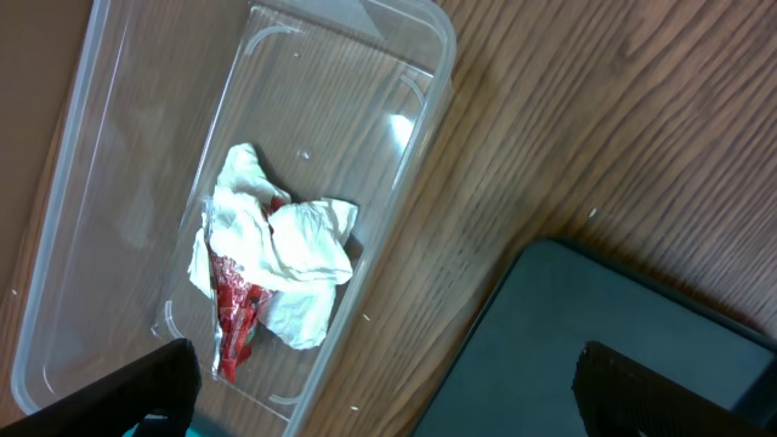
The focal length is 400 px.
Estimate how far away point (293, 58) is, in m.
0.280
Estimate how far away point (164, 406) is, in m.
0.082
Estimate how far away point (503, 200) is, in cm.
25.3
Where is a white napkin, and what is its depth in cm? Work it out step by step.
Location: (293, 260)
Endpoints: (211, 211), (338, 285)
Apparent size = sqrt((338 - 211)**2 + (285 - 211)**2) = 147 px
True size ~ 10.0 cm
Distance from the camera = focal length * true size / apparent size = 400 * 10.0 / 147 = 27.2 cm
